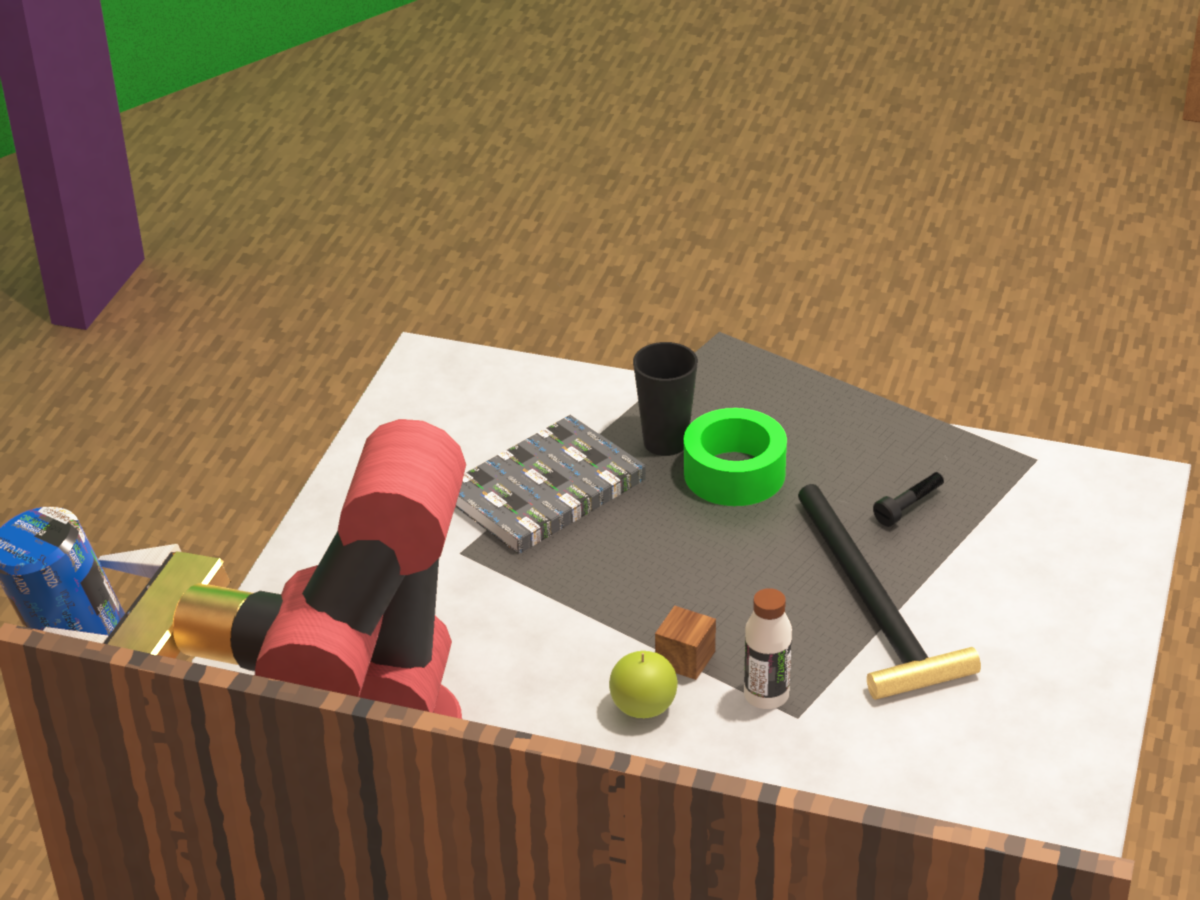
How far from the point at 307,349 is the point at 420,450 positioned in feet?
7.231

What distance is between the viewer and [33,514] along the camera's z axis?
2.145 metres

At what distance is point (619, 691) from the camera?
7.270 feet

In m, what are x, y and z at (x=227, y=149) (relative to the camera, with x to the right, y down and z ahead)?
(-0.759, -0.613, 4.726)

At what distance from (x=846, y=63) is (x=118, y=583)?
208.1 cm

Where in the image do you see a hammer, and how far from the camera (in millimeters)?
[885,613], 2319 millimeters

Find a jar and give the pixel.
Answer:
(55, 574)

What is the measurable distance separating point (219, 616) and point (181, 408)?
6.706 ft

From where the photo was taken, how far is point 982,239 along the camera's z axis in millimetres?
4409

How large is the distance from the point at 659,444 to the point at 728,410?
0.085 meters

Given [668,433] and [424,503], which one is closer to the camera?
[424,503]

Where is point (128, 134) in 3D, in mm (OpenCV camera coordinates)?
(-973, -651, 4781)

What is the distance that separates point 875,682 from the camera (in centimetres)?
224.2

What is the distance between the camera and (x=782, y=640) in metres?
2.200

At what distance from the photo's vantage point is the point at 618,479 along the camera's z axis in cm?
249.9

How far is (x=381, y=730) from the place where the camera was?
186.3 cm

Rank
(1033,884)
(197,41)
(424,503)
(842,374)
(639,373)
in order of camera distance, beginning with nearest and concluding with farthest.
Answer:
(1033,884) → (424,503) → (639,373) → (842,374) → (197,41)

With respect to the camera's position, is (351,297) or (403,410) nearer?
(403,410)

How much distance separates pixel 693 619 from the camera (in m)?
2.287
